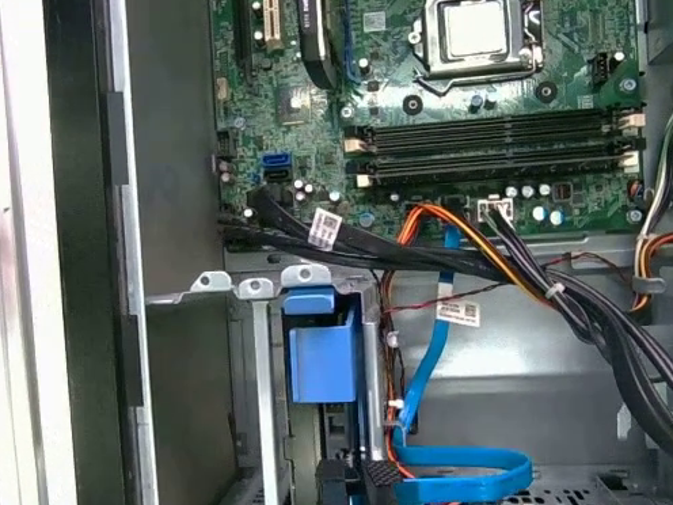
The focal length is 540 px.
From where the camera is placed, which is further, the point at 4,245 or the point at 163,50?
the point at 4,245

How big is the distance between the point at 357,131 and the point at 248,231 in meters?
0.086

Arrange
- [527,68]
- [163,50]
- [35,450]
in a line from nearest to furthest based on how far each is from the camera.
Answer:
1. [163,50]
2. [527,68]
3. [35,450]

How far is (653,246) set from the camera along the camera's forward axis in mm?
285

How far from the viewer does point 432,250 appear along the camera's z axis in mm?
269

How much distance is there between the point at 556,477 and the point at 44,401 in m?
0.348

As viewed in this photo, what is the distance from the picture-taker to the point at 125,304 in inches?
7.13

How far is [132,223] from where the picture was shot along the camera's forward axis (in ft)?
0.598

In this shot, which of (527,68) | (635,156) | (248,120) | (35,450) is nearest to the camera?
(635,156)

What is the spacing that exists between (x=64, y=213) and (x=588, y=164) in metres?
0.259

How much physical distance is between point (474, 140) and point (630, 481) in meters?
0.221

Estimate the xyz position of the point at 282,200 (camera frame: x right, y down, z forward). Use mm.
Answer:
(-31, -30, 309)

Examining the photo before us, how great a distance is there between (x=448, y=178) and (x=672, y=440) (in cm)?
16.2

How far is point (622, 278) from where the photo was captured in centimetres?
31.1

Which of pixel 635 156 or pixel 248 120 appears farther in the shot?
pixel 248 120

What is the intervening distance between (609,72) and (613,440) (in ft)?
0.703

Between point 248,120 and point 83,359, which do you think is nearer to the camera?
point 83,359

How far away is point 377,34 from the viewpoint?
32.6 centimetres

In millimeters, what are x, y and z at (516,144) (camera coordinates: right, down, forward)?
(102, -61, 311)

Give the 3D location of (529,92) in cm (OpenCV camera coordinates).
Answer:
(11.0, -9.1, 31.3)

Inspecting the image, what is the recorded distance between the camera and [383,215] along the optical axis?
0.321 m

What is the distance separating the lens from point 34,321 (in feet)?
1.222

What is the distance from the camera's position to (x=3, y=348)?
37.5 centimetres
